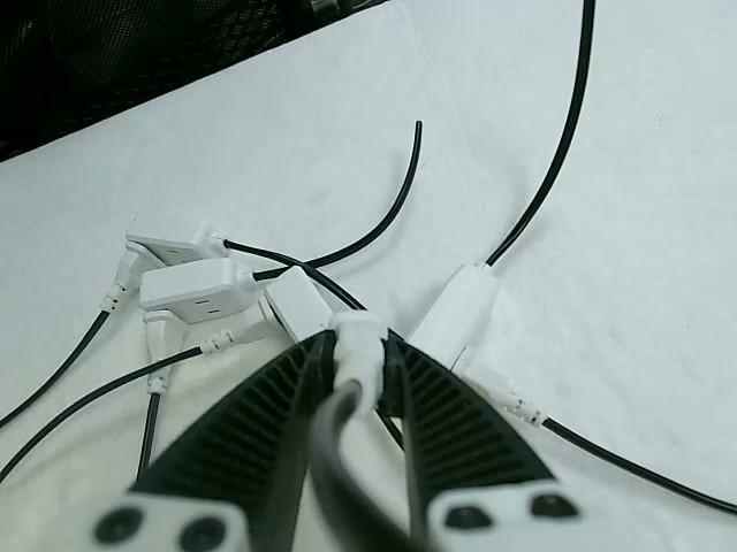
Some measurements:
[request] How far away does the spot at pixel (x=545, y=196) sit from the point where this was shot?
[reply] approx. 24.9 centimeters
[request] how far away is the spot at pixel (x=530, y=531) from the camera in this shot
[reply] approx. 7.2 centimeters
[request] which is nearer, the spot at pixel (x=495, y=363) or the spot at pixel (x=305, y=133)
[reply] the spot at pixel (x=495, y=363)
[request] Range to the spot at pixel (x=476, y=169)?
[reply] approx. 27.2 centimeters
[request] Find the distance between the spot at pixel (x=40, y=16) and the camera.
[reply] approx. 57.1 centimeters
